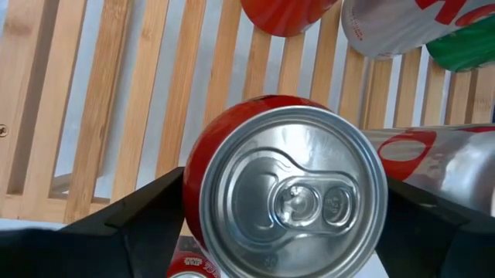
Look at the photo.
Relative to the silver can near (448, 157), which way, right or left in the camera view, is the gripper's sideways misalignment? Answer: left
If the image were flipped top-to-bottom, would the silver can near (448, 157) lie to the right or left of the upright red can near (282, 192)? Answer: right
